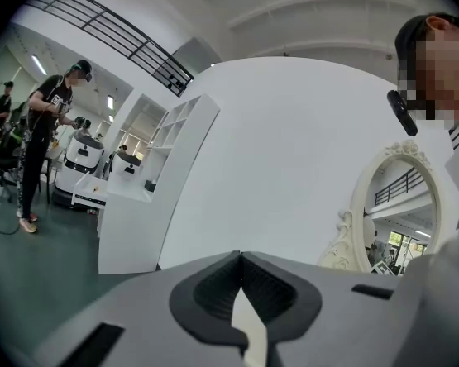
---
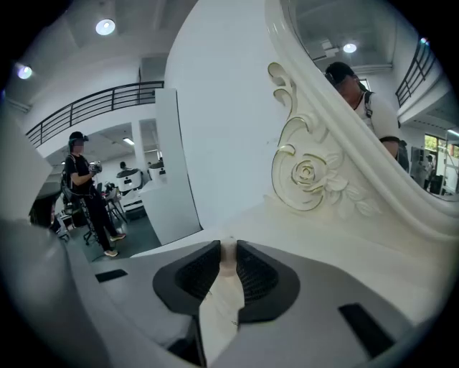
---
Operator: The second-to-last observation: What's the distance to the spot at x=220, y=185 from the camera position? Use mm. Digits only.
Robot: 895
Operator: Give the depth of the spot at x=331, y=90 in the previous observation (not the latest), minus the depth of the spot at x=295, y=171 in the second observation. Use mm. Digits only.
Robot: 424
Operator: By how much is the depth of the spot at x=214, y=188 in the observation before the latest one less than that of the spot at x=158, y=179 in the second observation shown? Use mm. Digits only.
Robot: 1145
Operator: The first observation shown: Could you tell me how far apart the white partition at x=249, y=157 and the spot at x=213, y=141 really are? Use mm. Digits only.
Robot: 478
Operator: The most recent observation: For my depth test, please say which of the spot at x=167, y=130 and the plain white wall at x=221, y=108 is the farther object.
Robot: spot at x=167, y=130
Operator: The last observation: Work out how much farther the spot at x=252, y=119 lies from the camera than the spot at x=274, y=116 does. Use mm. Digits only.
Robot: 58
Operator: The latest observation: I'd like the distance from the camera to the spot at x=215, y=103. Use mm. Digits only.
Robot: 398
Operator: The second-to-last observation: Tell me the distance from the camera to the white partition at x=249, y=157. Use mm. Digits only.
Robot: 820
